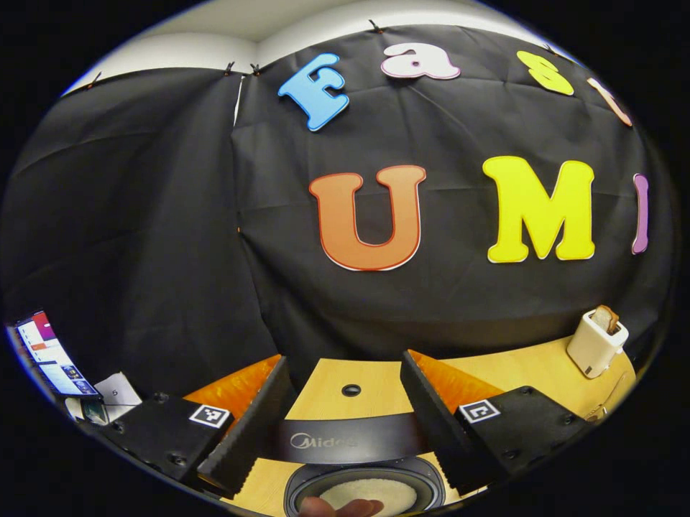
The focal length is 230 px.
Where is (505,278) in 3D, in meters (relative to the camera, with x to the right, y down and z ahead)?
(0.402, 0.057, 0.468)

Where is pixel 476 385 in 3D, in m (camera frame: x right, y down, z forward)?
(0.067, 0.073, 0.084)

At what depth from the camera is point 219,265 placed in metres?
0.69

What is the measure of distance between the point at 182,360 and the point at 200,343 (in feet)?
0.34

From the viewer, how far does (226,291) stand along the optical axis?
2.320ft

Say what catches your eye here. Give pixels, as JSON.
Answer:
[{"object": "rice cooker", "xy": [364, 464]}]

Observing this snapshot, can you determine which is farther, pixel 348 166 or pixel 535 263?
pixel 348 166

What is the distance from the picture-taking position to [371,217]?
0.58 m

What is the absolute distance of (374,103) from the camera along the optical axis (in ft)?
1.62

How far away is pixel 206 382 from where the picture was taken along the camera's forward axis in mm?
608

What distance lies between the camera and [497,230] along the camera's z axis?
450mm

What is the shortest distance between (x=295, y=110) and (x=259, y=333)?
93.7 cm

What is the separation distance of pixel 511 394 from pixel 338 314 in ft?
2.03

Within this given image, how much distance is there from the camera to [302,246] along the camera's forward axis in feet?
2.19

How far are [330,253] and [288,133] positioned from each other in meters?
0.47

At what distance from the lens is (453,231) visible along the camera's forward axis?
499 mm

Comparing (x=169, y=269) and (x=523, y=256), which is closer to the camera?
(x=523, y=256)
